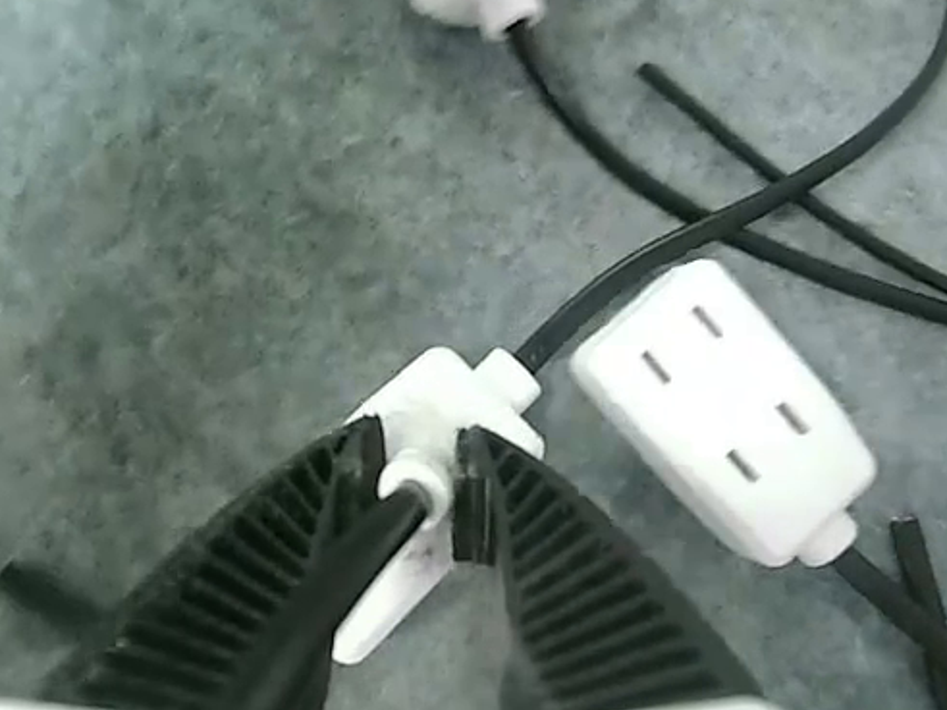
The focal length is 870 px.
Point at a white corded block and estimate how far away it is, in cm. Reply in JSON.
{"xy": [693, 373], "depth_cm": 14.7}
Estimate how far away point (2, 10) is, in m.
0.171
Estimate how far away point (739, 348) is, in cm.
14.8
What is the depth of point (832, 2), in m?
0.181
